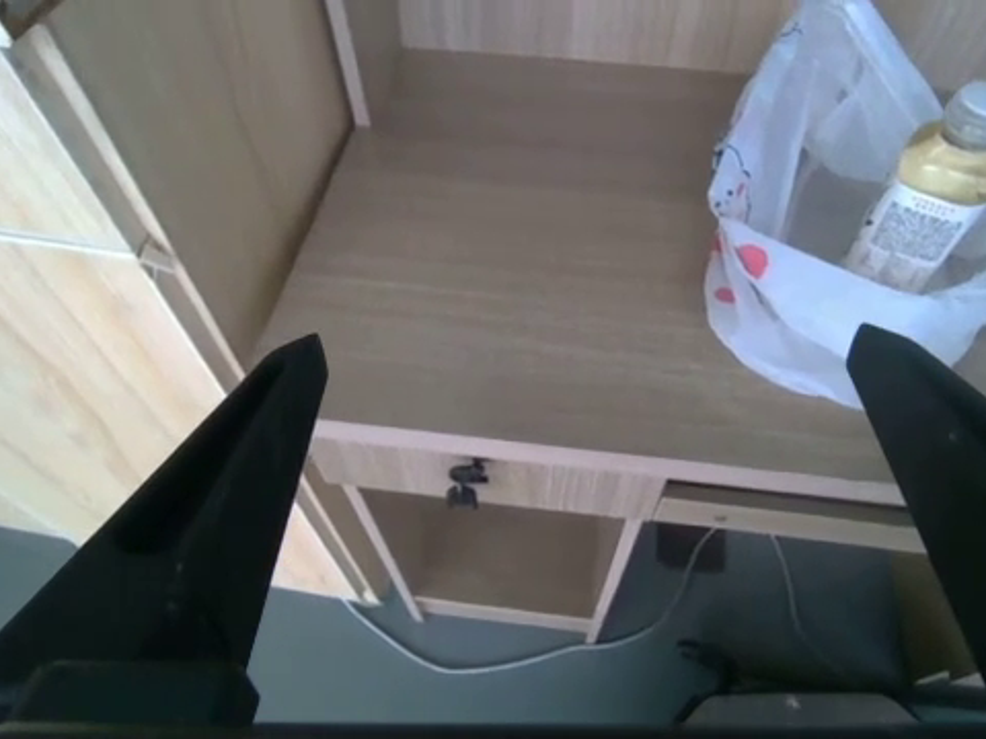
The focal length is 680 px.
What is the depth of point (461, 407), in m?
0.47
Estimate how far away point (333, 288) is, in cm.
53.1
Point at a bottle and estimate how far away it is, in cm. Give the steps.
Location: (943, 185)
Endpoints: (899, 162), (982, 208)
Size in the image = √((982 - 899)² + (208 - 162)²) = 95 px
Real size ≈ 5.7 cm
Distance = focal length · real size / size in the image = 680 · 5.7 / 95 = 40.8 cm
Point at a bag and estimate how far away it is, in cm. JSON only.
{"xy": [839, 101], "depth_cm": 58.7}
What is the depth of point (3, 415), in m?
0.65
